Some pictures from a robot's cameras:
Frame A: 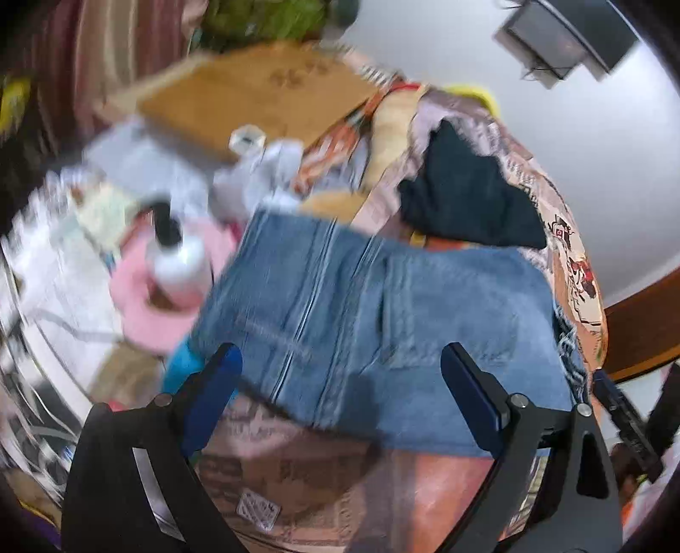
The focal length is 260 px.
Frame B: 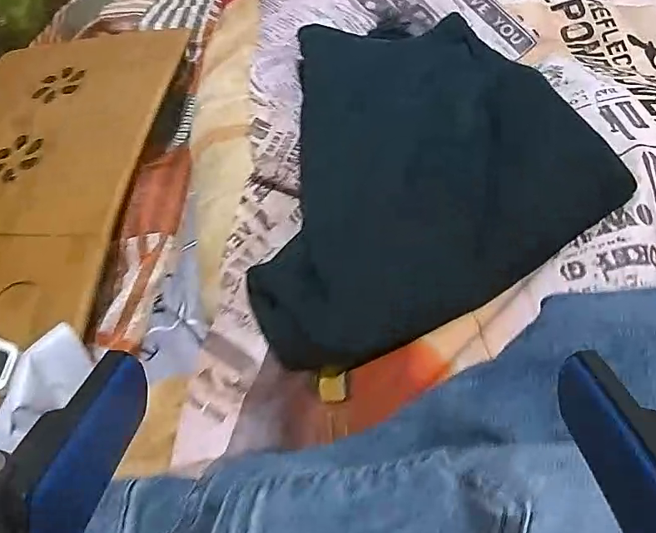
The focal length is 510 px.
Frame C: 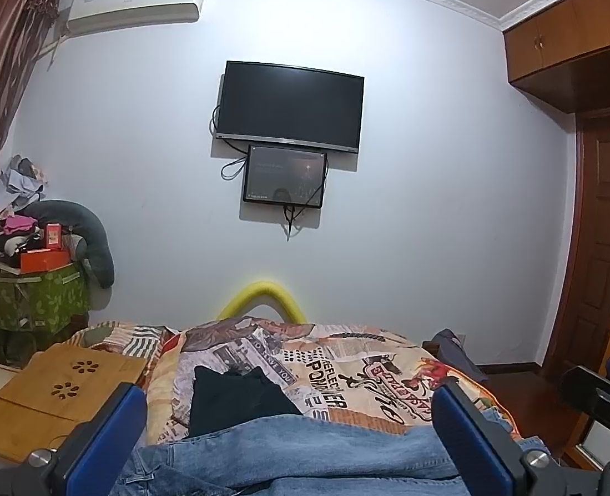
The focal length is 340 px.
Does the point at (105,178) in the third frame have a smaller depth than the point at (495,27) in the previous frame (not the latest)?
no
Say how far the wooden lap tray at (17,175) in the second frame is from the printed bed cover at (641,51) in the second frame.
about 70.7 centimetres
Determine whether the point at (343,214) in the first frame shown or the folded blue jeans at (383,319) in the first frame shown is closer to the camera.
the folded blue jeans at (383,319) in the first frame shown
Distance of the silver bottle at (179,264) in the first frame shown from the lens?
about 21.4 centimetres
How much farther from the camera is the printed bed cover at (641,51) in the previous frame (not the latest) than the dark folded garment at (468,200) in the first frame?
10.0 centimetres
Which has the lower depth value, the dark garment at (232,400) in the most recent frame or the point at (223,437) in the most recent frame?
the point at (223,437) in the most recent frame
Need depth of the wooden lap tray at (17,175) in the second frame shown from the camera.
about 47.3 centimetres
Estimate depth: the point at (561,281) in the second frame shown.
about 26.2 centimetres
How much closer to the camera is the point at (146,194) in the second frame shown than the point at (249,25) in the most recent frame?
109.8 centimetres
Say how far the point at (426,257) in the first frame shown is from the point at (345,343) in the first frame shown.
about 12.4 centimetres
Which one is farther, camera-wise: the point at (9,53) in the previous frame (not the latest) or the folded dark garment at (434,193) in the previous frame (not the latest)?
the point at (9,53) in the previous frame (not the latest)
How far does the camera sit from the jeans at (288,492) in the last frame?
about 33.3 centimetres
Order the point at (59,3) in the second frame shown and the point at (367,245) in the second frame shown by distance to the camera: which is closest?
the point at (367,245) in the second frame shown
